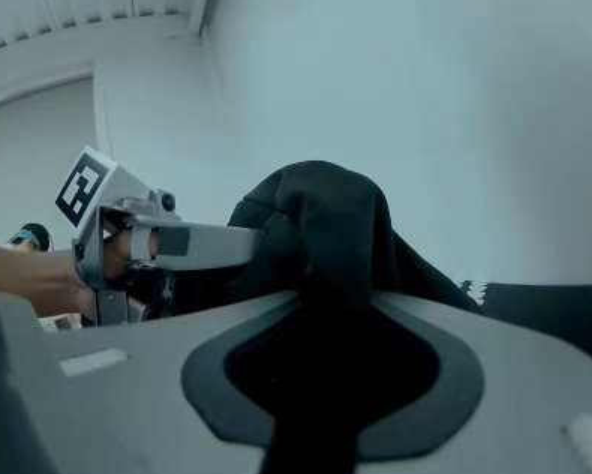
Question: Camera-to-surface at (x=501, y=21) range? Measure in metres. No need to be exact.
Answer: 0.2

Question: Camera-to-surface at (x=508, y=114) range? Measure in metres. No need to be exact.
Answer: 0.3

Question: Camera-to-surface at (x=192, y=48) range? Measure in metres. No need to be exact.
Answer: 1.9

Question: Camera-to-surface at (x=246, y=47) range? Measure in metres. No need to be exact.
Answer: 1.3

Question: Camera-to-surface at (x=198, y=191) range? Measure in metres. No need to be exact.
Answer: 2.1

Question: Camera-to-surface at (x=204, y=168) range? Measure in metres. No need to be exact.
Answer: 2.1

